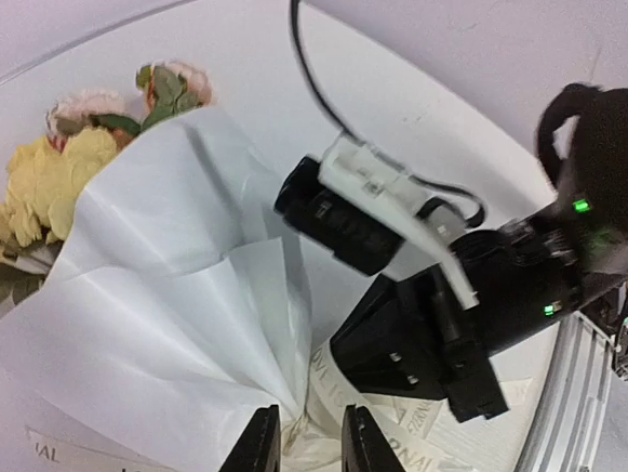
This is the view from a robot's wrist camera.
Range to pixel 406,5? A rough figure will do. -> about 0.51 m
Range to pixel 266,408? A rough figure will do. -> about 0.09 m
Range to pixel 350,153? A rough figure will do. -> about 0.14 m
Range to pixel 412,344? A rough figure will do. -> about 0.16 m
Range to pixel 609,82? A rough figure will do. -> about 0.39 m
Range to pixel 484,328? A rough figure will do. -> about 0.16 m
